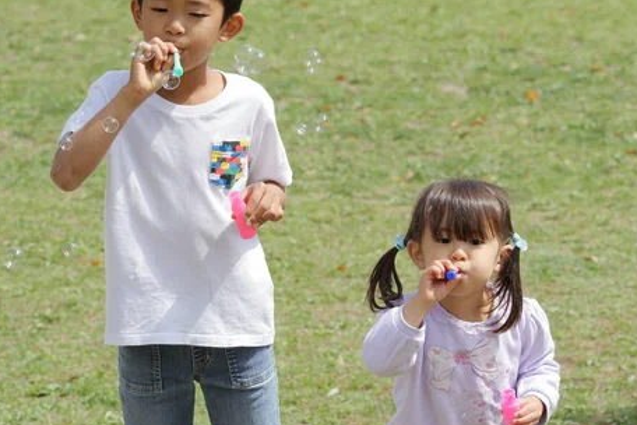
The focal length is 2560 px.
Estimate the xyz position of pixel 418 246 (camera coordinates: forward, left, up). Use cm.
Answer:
(596, -23, -8)

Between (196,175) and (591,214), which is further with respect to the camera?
(591,214)

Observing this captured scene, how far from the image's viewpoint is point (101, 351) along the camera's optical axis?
1161 centimetres

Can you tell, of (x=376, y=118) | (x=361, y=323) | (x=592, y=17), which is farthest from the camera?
(x=592, y=17)

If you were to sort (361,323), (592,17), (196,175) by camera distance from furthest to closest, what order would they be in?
(592,17), (361,323), (196,175)

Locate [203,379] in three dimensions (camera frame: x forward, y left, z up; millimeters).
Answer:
(6127, 275, -399)

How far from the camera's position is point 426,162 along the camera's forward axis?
17.7m

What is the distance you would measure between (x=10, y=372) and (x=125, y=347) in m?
5.11

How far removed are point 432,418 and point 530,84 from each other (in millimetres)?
15371

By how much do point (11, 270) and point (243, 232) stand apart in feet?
26.8

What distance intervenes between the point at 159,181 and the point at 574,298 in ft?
23.3

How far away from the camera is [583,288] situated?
515 inches

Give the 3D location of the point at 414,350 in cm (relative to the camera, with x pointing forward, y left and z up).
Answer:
(558, -21, -30)

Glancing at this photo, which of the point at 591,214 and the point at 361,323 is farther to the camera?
the point at 591,214

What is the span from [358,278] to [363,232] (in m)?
1.57

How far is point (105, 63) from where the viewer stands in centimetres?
2244

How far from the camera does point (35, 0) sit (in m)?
26.0

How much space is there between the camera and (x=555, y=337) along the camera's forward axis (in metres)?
11.8

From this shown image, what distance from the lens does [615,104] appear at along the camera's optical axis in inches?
791

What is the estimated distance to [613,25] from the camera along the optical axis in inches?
938

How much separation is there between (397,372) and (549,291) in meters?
7.41

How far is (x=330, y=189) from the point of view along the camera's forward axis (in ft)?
55.4

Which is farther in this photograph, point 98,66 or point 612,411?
point 98,66
